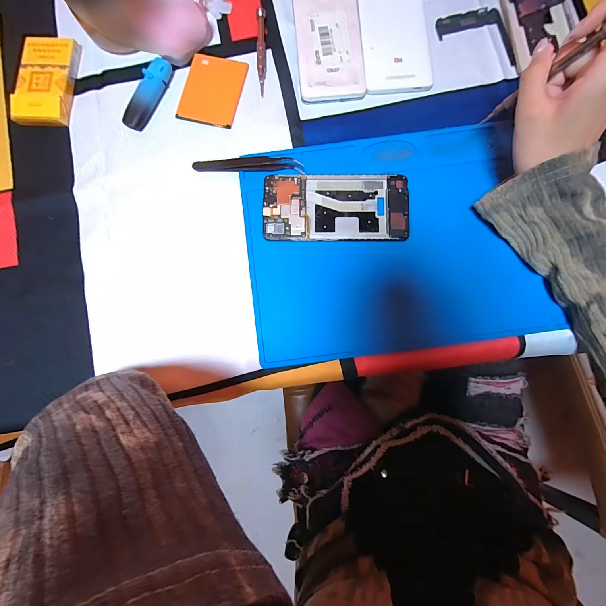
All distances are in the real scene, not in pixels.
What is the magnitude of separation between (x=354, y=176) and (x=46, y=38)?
0.385 meters

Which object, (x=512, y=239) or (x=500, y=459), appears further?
(x=500, y=459)

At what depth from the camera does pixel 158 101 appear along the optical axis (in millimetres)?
328

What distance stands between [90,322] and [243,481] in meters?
0.912

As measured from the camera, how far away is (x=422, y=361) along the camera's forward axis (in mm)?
294

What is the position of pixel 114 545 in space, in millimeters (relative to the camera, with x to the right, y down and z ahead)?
(-55, 71, 85)

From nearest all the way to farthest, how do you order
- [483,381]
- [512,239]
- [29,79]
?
[512,239]
[29,79]
[483,381]

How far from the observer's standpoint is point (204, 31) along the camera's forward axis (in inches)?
13.12

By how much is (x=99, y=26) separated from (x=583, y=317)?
1.929 feet

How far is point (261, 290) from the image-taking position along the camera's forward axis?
300mm

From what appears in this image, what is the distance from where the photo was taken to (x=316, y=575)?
31.3cm

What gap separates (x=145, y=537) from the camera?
9.0 cm

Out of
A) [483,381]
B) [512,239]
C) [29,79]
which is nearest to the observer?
[512,239]

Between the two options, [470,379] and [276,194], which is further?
[470,379]

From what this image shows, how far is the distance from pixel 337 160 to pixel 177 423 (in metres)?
0.289

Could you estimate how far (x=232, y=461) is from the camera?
1009mm

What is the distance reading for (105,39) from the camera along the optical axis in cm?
33.8

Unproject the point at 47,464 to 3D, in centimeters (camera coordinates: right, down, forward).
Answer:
(-10.5, 6.6, 11.9)

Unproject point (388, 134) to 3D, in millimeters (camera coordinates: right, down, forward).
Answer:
(95, -188, 325)

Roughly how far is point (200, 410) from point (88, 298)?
81.5 centimetres

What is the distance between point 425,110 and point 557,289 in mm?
234

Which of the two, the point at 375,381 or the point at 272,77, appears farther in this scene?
the point at 375,381

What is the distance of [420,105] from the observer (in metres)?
0.329
